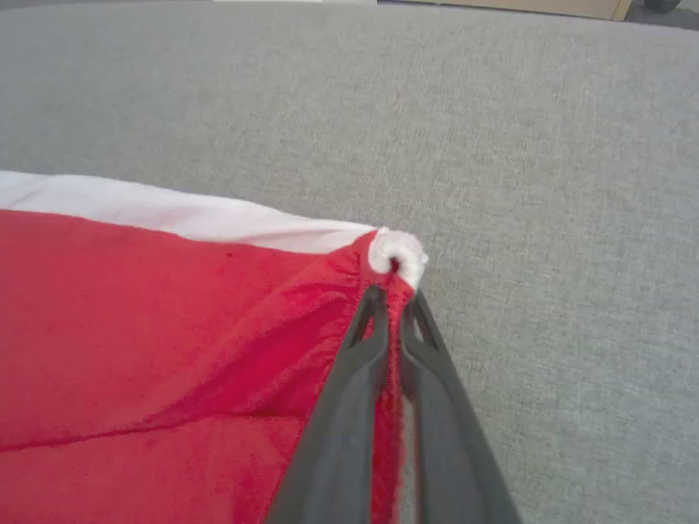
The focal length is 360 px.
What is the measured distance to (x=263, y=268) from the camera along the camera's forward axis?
0.168 metres

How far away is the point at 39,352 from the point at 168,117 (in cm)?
15.0

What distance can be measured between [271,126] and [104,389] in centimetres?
15.8

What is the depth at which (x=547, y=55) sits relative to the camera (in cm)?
18.9

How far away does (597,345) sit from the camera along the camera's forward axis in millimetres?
137

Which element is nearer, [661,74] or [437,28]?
[661,74]

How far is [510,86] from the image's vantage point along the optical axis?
7.34 inches

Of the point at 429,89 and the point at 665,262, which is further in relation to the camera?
the point at 429,89

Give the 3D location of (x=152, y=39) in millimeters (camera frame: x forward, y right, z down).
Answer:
(272, -145, -165)

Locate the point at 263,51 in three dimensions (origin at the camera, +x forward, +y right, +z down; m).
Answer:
(0.239, -0.056, -0.139)

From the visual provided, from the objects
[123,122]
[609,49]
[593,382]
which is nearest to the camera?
[593,382]

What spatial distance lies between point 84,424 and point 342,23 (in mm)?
265

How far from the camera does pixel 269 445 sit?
0.461 feet

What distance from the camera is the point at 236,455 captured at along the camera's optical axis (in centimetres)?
14.3

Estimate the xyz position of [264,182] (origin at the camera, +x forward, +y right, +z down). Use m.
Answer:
(0.200, -0.046, -0.044)

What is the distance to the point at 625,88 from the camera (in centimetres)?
17.1

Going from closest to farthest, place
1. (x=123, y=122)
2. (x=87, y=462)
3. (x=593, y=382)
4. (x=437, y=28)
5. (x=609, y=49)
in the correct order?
(x=593, y=382) → (x=87, y=462) → (x=609, y=49) → (x=437, y=28) → (x=123, y=122)

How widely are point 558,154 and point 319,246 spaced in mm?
124

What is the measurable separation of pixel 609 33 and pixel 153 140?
0.912 ft

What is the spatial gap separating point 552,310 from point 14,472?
9.62 inches

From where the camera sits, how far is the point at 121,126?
0.798 ft

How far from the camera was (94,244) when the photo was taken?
198 millimetres

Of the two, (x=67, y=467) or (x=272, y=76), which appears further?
(x=272, y=76)
